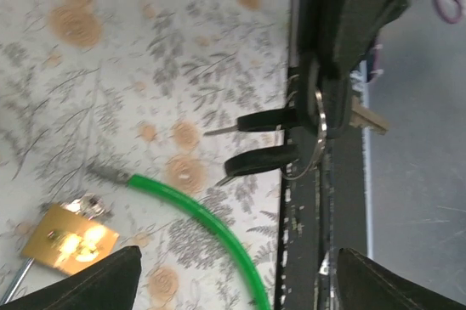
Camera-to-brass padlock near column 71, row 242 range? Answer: ~10.9 inches
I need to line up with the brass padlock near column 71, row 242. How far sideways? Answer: 5.1 inches left
